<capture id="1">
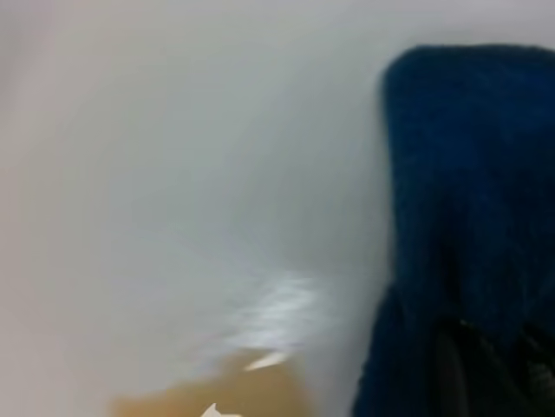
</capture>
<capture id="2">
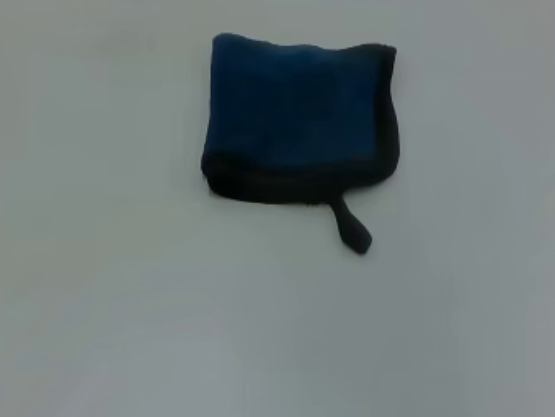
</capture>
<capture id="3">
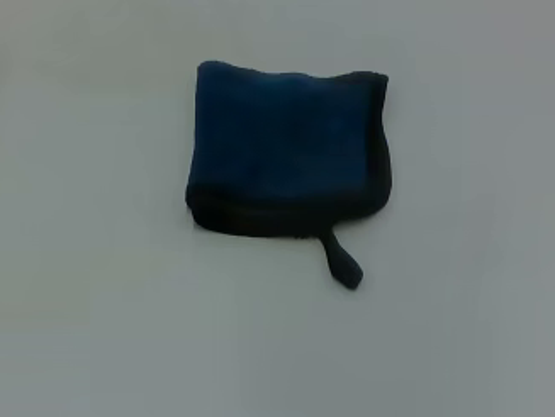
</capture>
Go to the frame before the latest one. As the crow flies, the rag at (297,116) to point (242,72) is 4.7 cm.
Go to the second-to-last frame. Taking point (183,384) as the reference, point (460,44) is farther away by 14.4 cm.
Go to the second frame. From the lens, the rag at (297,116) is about 58.8 cm away.
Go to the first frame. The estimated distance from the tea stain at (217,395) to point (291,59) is 8.9 cm.
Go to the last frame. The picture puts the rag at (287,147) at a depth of 58.8 cm.
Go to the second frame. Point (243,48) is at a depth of 61.7 cm.
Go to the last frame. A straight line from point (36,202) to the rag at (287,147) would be 14.5 cm long.
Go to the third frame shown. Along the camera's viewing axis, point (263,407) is 49.8 cm out.
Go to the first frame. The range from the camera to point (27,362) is 13.3 cm.
